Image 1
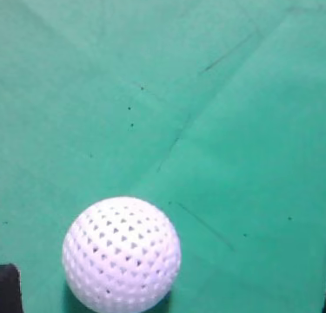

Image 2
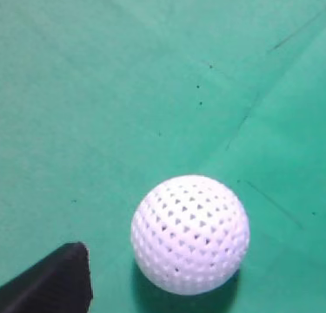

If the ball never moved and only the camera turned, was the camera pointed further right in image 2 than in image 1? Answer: No
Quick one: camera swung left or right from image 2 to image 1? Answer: Right
